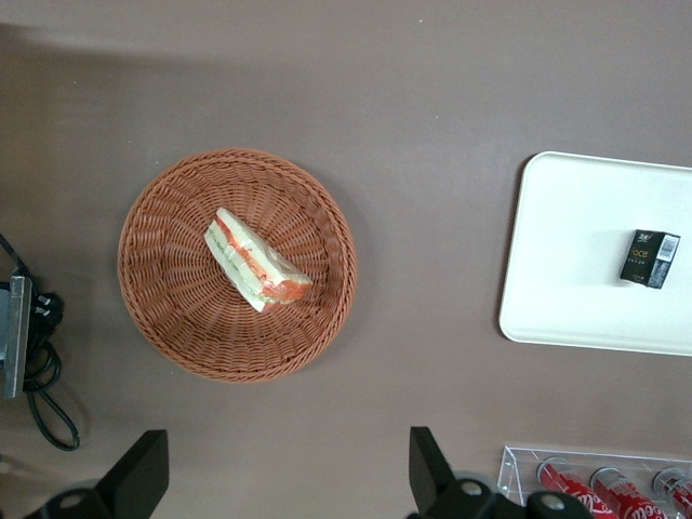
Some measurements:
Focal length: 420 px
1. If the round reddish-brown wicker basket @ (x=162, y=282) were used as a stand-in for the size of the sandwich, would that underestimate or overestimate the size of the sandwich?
Overestimate
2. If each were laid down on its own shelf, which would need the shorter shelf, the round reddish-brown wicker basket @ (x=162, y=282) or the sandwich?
The sandwich
